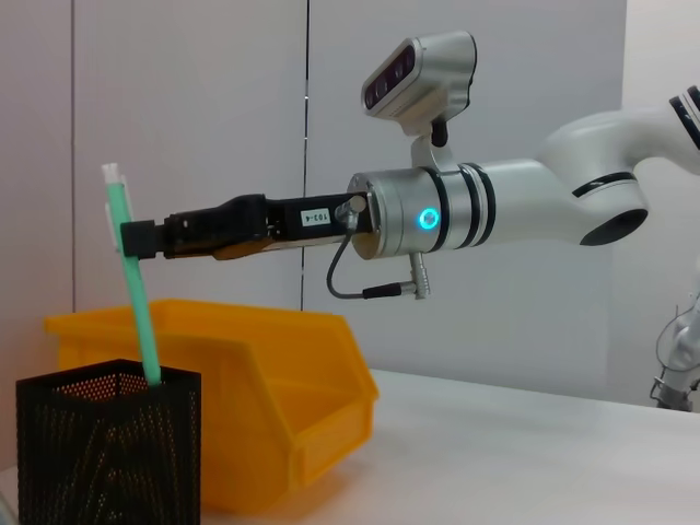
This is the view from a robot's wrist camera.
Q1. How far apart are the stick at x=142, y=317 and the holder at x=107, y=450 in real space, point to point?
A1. 7.6 centimeters

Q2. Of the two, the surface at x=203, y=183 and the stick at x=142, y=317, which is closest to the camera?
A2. the stick at x=142, y=317

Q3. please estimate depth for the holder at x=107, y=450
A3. 33.3 centimeters

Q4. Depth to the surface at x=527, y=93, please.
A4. 80.1 centimeters

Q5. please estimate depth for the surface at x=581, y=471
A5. 54.7 centimeters

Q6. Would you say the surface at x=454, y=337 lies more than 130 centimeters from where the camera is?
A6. no

